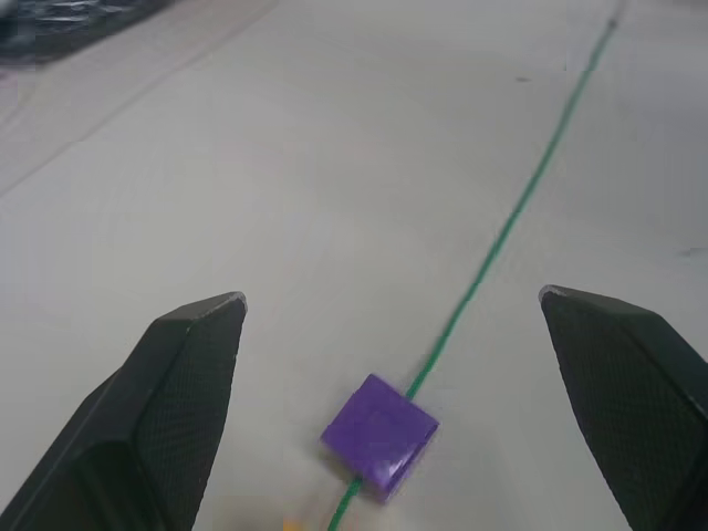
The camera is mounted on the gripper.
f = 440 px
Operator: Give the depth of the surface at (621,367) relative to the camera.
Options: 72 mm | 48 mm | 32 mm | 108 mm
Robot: 72 mm
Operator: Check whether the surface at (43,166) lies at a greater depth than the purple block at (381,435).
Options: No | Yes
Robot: Yes
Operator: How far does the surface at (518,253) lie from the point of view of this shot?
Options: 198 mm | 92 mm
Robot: 198 mm
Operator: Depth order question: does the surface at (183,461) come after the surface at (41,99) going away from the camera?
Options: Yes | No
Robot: No
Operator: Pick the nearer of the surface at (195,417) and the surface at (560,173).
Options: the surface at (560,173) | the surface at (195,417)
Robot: the surface at (195,417)
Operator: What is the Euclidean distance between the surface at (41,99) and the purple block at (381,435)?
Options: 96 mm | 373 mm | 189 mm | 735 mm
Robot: 373 mm
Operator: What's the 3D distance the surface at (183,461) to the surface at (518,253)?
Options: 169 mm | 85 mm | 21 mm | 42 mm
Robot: 169 mm
